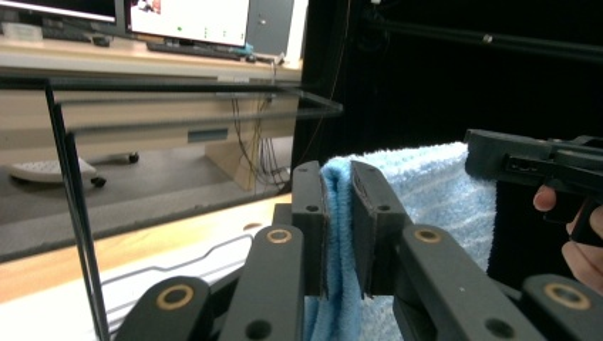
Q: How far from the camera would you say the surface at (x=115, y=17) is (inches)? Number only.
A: 56.3
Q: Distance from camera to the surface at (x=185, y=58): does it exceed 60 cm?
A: Yes.
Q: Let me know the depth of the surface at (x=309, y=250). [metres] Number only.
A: 0.079
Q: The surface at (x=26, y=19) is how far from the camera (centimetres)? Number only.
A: 133.2
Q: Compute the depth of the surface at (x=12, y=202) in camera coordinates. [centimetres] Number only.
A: 141.6
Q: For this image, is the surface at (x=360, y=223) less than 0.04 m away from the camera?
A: No.
